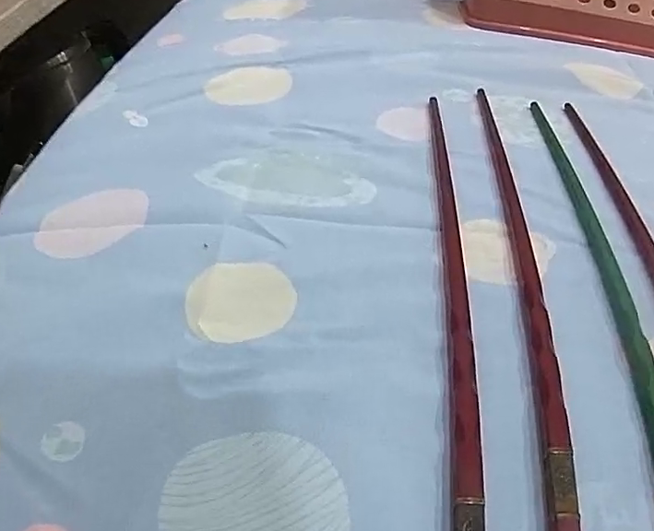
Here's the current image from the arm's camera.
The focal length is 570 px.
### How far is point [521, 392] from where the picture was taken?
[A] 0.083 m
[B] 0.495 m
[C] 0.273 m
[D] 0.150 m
D

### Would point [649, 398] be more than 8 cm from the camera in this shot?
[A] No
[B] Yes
B

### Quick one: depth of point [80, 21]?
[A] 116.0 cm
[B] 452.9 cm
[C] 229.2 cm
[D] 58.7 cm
D

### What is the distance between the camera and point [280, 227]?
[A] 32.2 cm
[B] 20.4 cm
B

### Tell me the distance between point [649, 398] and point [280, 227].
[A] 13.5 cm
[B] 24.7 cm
A

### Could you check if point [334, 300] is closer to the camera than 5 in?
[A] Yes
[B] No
B

